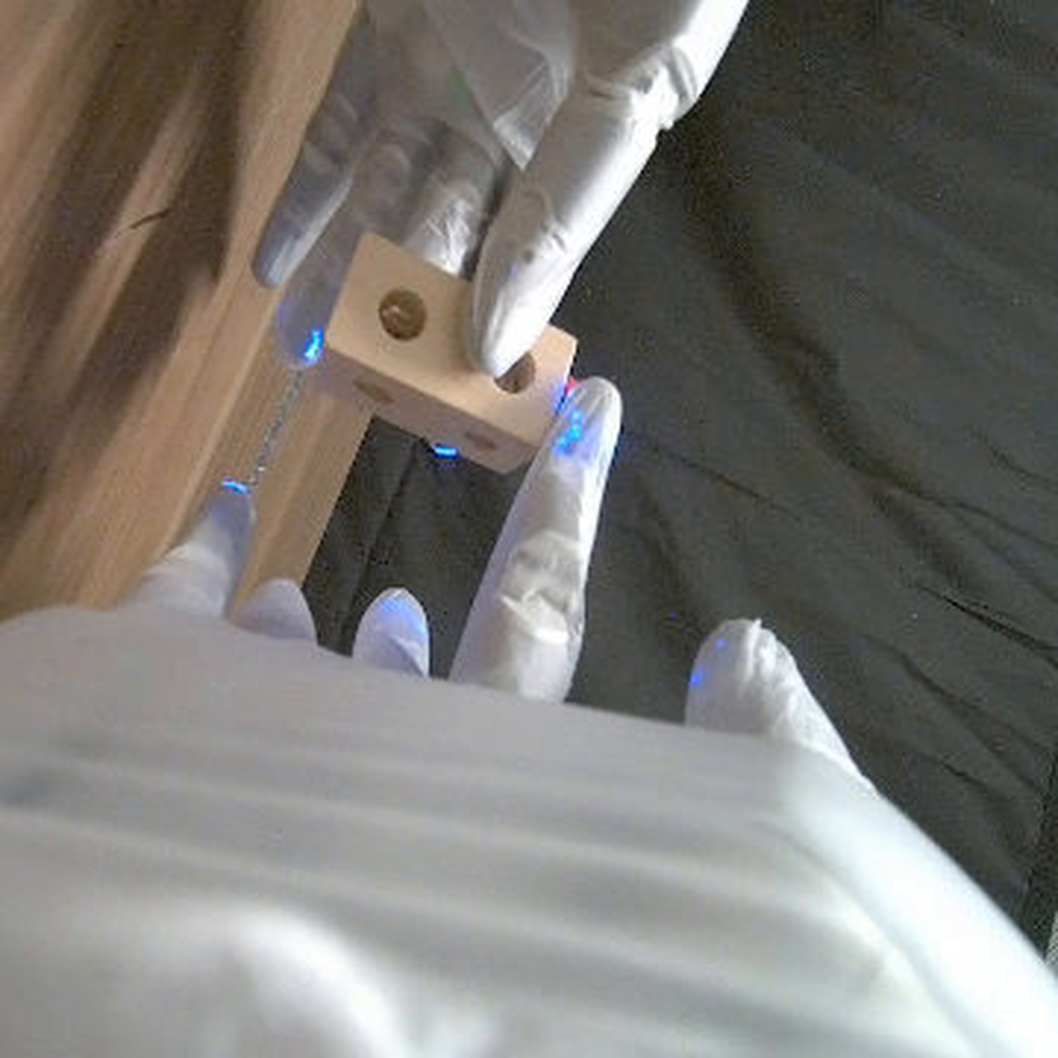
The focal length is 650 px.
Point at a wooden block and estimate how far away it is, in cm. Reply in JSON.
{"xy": [395, 368], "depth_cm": 16.1}
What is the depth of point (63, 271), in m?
0.186
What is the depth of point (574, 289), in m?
0.721
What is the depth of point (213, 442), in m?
0.323
